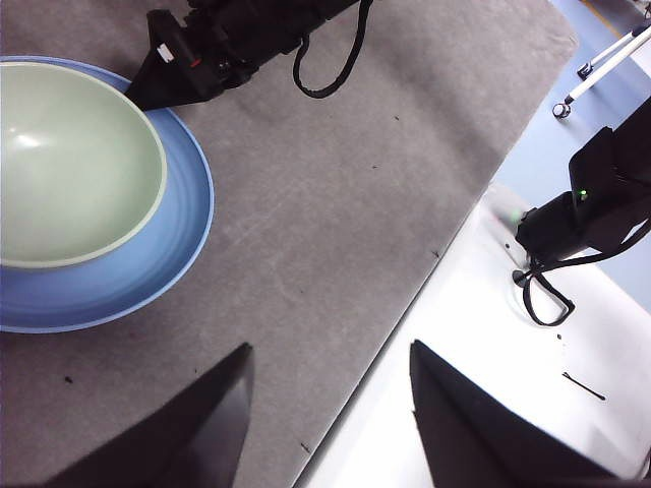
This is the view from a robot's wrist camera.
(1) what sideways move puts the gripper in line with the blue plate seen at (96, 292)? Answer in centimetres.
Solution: left: 15
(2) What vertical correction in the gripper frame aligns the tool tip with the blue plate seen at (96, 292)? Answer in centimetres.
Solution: down: 6
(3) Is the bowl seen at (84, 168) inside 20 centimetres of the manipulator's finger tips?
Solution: no
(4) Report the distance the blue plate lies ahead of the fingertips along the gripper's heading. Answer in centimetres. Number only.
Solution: 16
